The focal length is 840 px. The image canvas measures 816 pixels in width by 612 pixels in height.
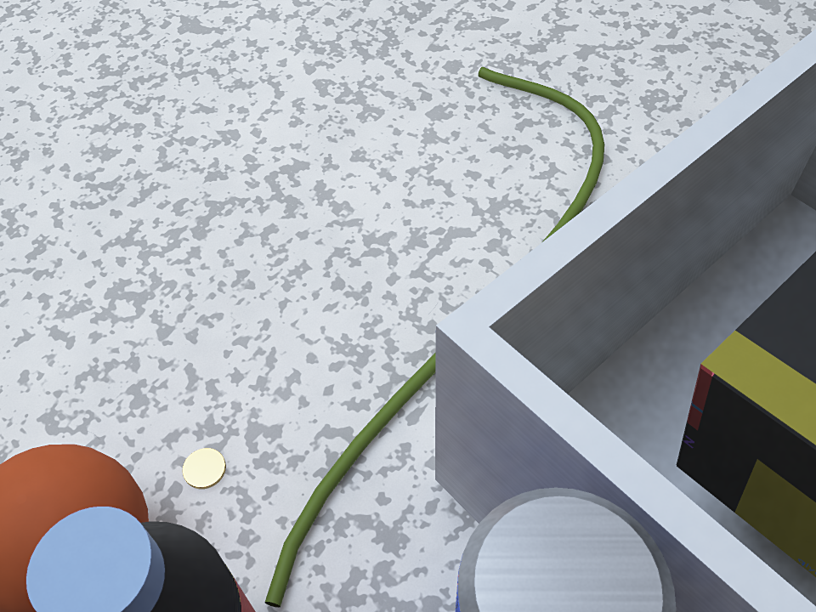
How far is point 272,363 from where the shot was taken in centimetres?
39.7

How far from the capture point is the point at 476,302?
0.879ft

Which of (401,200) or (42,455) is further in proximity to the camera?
(401,200)

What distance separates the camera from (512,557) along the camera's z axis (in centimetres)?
20.7

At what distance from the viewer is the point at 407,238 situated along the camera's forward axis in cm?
43.9

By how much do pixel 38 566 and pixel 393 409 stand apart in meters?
0.191

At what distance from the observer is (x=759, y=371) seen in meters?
0.245

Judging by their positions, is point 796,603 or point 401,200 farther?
point 401,200

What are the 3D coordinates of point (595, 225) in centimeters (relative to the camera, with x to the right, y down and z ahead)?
(6.4, -2.7, 28.5)

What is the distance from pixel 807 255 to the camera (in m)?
0.422

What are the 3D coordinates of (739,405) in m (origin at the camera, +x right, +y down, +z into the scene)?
(0.097, 0.029, 0.246)

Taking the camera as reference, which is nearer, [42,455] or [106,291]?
[42,455]

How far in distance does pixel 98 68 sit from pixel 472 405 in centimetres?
37.3

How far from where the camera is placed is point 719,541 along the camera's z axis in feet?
0.728

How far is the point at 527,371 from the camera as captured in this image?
0.830ft

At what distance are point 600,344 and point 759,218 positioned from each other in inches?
5.09

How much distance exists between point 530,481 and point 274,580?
11.9 cm
